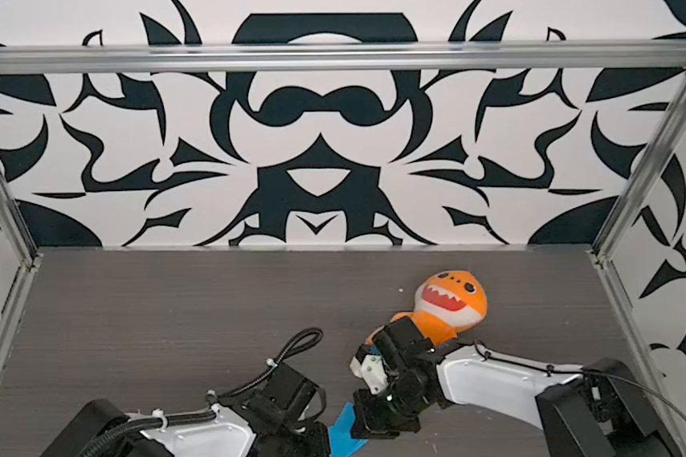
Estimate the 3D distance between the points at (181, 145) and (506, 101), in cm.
57.4
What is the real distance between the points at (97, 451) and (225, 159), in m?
0.78
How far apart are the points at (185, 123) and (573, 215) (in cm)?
78.7
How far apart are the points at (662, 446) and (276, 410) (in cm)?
41.3
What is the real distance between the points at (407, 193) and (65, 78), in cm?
64.6
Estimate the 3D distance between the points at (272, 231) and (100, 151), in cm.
36.8
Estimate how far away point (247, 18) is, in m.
0.93
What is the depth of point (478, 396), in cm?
68.6
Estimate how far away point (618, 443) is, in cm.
55.1
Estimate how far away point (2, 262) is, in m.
1.26
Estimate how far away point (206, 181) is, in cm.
117.2
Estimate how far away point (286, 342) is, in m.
0.80
